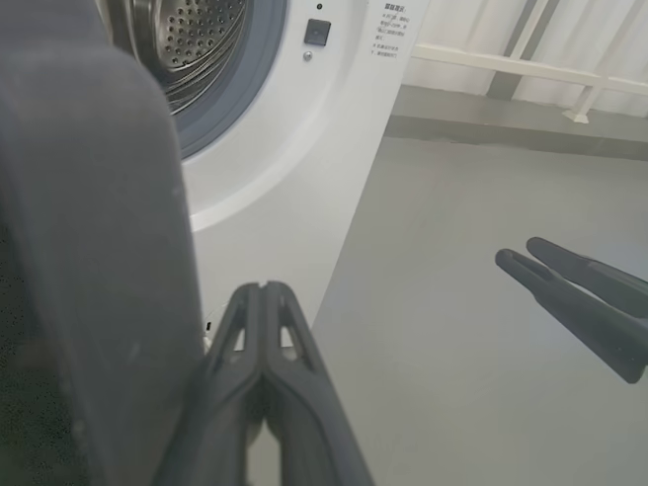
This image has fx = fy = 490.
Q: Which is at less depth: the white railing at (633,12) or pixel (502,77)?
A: The white railing at (633,12).
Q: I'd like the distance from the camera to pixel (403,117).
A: ~56in.
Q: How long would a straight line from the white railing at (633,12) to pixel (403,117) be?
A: ~27in.
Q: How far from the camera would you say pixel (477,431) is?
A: ~28in.
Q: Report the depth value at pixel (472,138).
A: ~61in.
